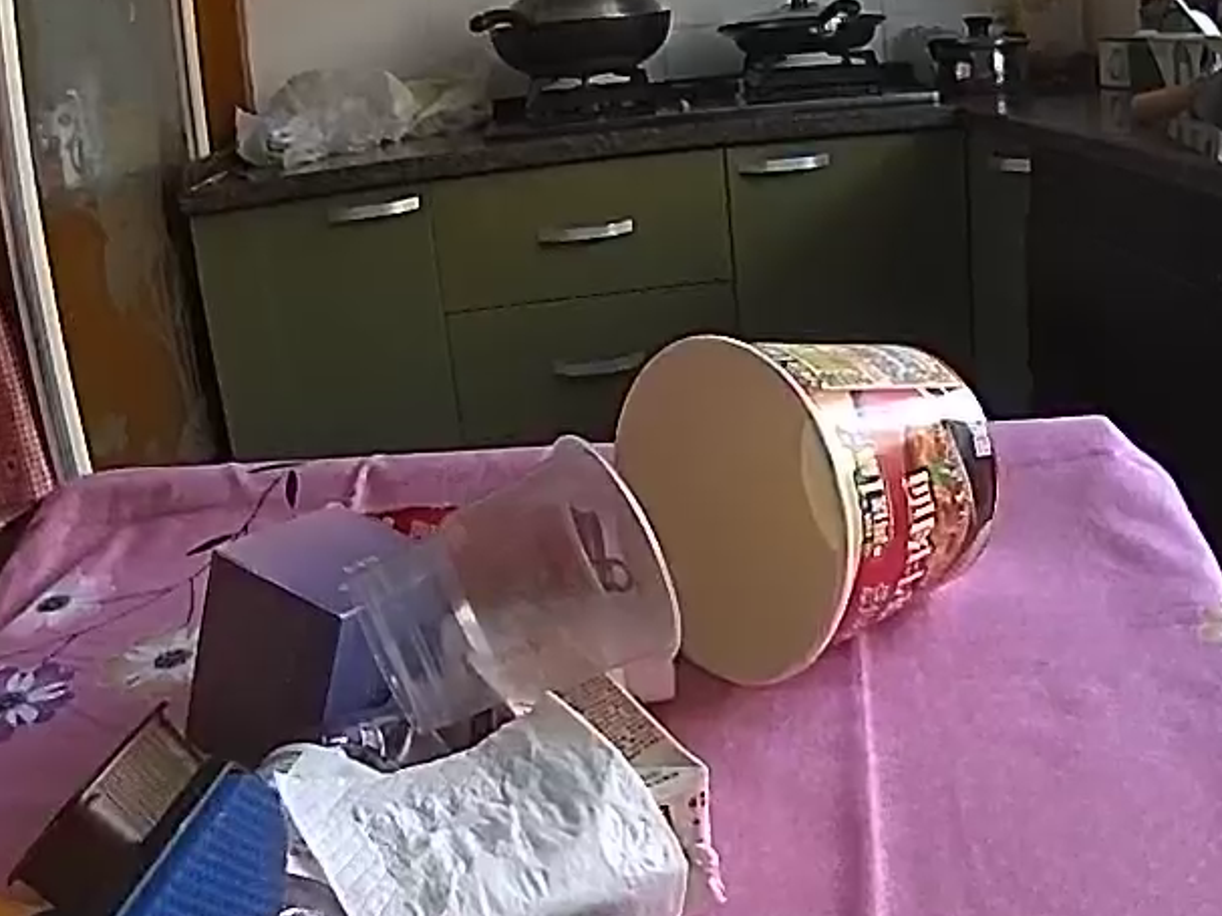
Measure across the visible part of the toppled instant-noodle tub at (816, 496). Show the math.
Physical size ≈ 10.6 cm
Edge pixels: (768, 344), (865, 628)
Apparent size = √((865 − 768)² + (628 − 344)²) = 300 px
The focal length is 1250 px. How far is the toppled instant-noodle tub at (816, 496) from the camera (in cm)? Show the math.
Depth = focal length × physical size / apparent size = 1250 × 10.6 / 300 = 44.2 cm
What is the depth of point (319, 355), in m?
1.914
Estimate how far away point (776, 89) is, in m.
2.109
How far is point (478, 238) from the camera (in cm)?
190.1
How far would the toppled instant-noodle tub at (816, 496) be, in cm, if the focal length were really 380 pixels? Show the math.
Depth = focal length × physical size / apparent size = 380 × 10.6 / 300 = 13.4 cm
